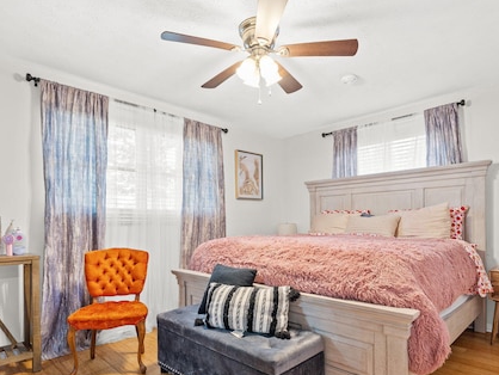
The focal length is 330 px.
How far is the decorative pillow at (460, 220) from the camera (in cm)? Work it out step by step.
Opposite edges: (460, 205), (455, 239)
Real size ~ 34.9 cm
Size in pixels = sqrt((460 - 455)**2 + (239 - 205)**2) = 34 px
Distance from the camera = focal length * real size / size in pixels = 330 * 34.9 / 34 = 338.7 cm
